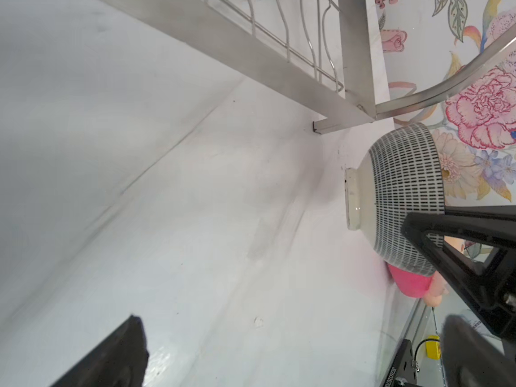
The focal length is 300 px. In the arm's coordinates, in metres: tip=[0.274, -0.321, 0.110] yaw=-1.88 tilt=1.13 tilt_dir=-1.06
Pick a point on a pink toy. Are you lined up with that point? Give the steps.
Pink toy: pixel (410, 285)
Where the gripper would land if lowered vertically: (123, 306)
Gap right in the picture ≈ 0.380 m
Gap up in the picture ≈ -0.023 m (as if seen from straight overhead; perspective puts the point's pixel above the landing spot)
Picture right, in the arm's axes = (cos(yaw), sin(yaw)) = (cos(-1.88), sin(-1.88)) = (-0.304, -0.953)
Picture up, in the arm's axes = (-sin(yaw), cos(yaw)) = (0.953, -0.304)
Move = gap right × picture right + gap up × picture up = 0.380 × (-0.304, -0.953) + (-0.023) × (0.953, -0.304) = (-0.137, -0.355) m
Goal = tip + move = (0.274, -0.321) + (-0.137, -0.355) = (0.137, -0.676) m
Distance to move = √((-0.137)² + (-0.355)²) = 0.381 m
Lined up (within 0.02 m)? 0.381 ≥ 0.02, so no
